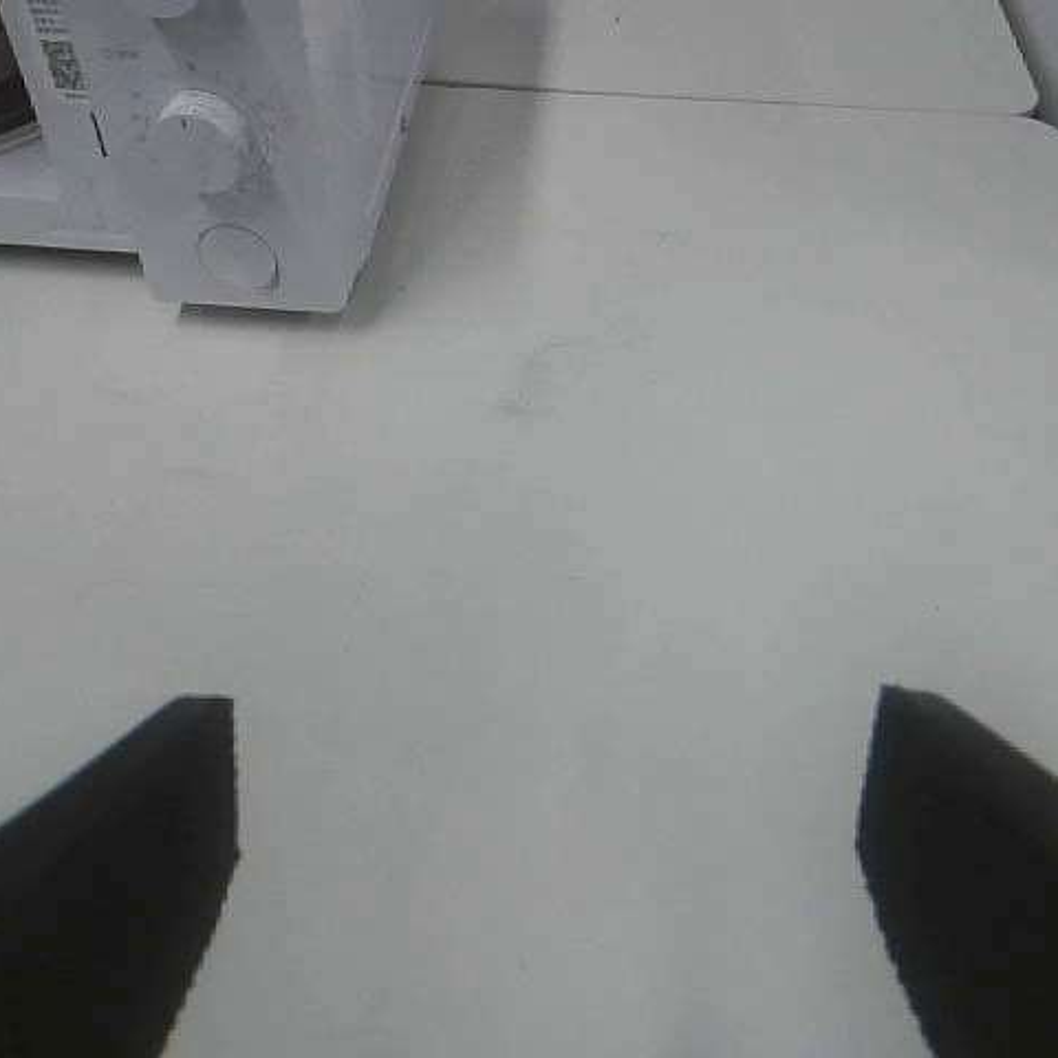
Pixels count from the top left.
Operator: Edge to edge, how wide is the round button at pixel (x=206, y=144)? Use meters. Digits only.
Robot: 0.041
